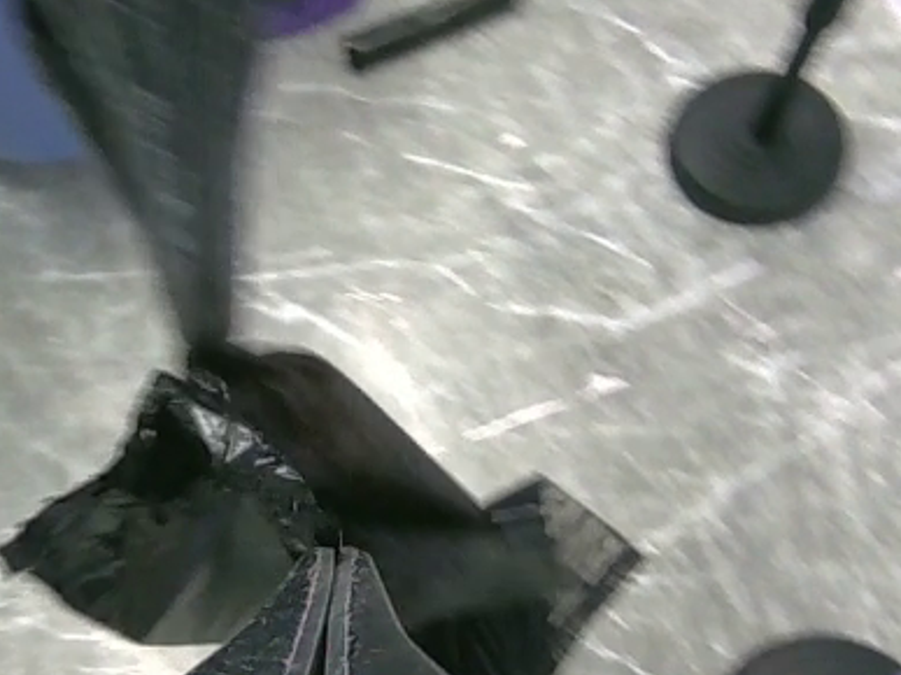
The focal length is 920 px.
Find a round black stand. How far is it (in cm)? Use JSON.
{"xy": [753, 182], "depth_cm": 55.1}
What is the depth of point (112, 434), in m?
0.544
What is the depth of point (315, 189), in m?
0.589
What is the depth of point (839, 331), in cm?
53.1
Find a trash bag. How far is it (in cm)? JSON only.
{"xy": [254, 462], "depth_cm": 17.0}
